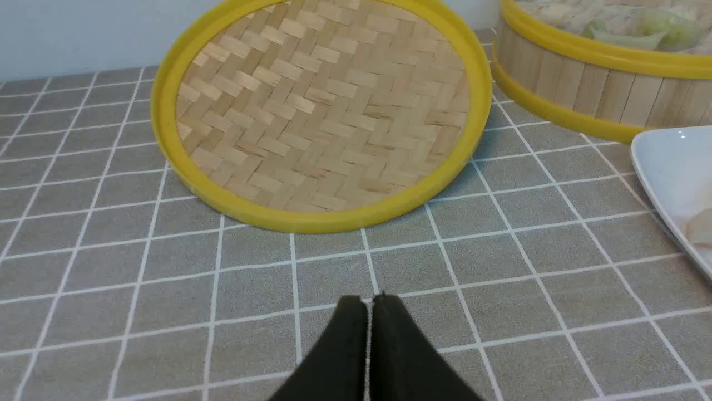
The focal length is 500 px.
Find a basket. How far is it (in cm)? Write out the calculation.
Position in the image: (578, 83)
Edge pixels: (585, 134), (611, 44)
Apparent size = sqrt((611 - 585)**2 + (134 - 44)**2) = 94 px
Physical size ~ 7.1 cm
Depth = focal length * physical size / apparent size = 500 * 7.1 / 94 = 37.8 cm
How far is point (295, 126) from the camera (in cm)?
40.3
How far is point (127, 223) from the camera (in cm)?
35.3
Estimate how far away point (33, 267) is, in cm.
32.4
